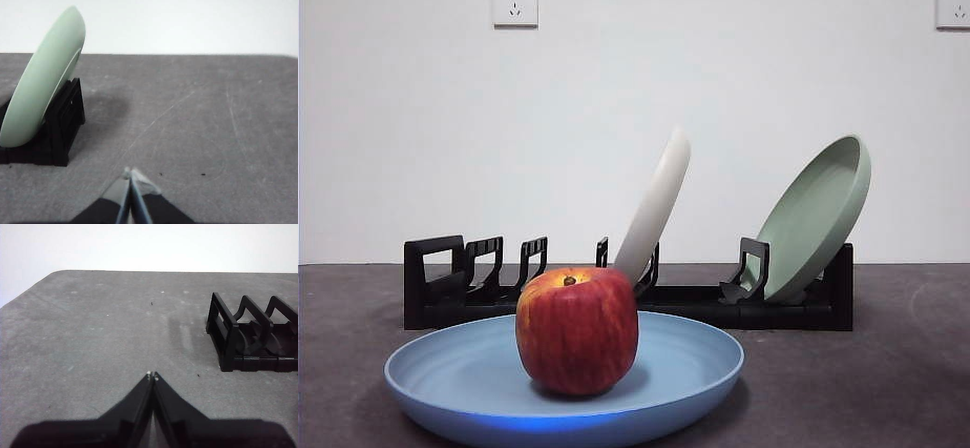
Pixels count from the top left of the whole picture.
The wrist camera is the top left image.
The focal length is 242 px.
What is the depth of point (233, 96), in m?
0.490
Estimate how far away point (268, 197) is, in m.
0.274
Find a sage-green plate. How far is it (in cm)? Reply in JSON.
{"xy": [43, 75], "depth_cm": 23.7}
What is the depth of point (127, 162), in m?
0.327
